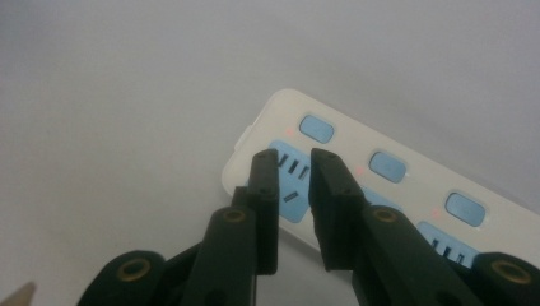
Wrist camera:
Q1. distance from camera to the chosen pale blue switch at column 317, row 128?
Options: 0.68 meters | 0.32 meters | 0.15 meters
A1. 0.15 meters

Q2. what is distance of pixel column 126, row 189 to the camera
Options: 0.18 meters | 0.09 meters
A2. 0.18 meters

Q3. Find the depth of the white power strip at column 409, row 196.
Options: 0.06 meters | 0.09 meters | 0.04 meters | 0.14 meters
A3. 0.14 meters

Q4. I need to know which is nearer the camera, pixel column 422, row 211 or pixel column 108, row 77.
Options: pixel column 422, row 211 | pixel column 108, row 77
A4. pixel column 422, row 211

